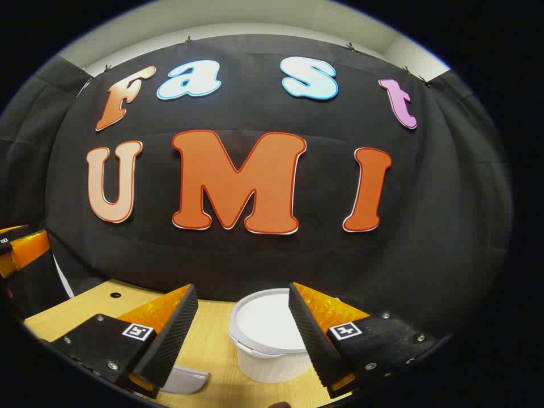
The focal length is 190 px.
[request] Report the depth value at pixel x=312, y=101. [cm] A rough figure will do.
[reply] Approximately 49 cm.
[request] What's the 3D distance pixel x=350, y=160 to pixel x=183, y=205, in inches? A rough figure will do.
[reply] Approximately 20 in.
